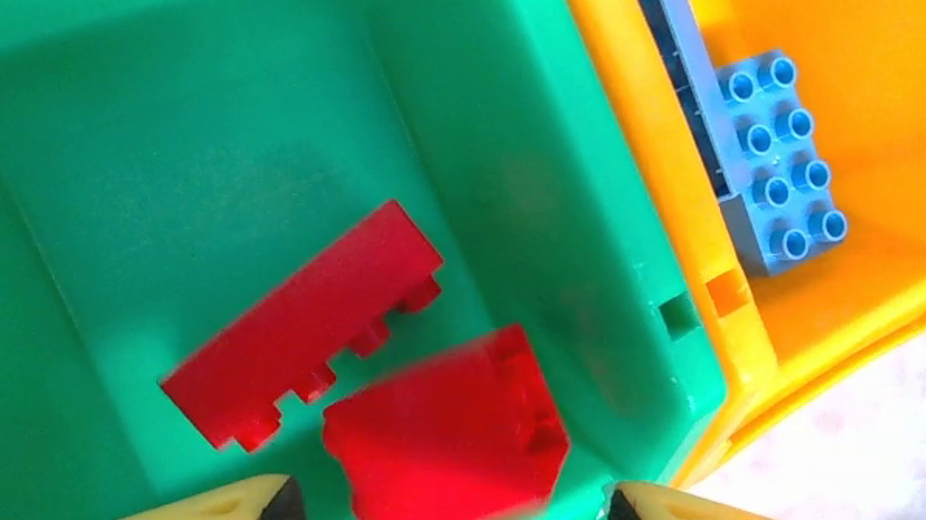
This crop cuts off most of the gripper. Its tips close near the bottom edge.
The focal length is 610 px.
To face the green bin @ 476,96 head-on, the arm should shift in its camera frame up.
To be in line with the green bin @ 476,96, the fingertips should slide 0.004 meters right.
